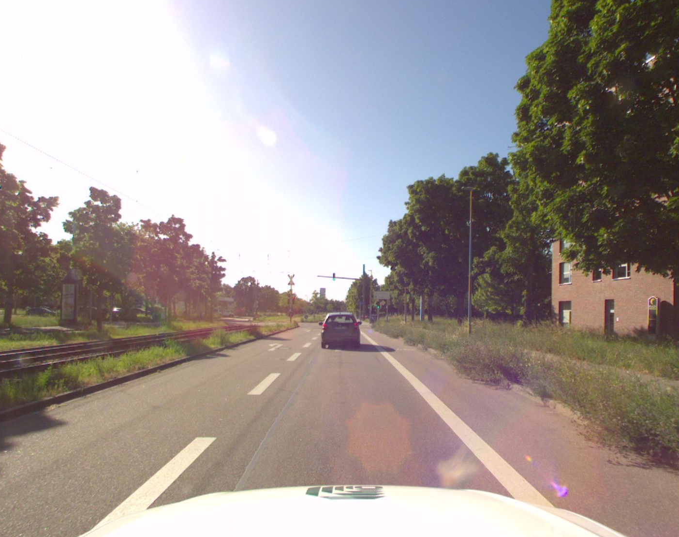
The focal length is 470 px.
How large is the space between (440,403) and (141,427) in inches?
178

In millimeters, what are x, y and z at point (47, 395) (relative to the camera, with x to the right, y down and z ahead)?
(-4961, 2147, 7798)

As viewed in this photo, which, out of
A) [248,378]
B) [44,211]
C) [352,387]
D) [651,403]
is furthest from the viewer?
[44,211]

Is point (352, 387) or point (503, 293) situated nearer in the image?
point (352, 387)

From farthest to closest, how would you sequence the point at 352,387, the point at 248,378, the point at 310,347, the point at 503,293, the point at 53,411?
the point at 503,293 → the point at 310,347 → the point at 248,378 → the point at 352,387 → the point at 53,411

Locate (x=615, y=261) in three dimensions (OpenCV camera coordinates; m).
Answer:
(6.66, -0.15, 11.39)

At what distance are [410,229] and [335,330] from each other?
1777 cm

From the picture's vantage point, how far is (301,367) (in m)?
12.7

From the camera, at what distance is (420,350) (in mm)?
17873

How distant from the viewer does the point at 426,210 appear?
3142 centimetres

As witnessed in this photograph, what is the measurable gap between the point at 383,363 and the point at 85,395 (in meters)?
7.83

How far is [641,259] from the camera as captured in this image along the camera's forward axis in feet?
36.1

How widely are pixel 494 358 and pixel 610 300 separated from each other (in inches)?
1408

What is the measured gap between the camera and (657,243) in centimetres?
1125

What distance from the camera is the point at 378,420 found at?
20.7 ft

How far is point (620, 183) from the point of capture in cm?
1010

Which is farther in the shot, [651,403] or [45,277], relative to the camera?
[45,277]

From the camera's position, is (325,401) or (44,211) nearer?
(325,401)

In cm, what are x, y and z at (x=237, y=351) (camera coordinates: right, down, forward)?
(-387, 316, 1758)

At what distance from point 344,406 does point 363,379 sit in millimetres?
2966

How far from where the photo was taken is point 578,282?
4349 cm

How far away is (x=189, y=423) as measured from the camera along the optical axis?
6263mm

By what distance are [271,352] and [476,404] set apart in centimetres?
1138
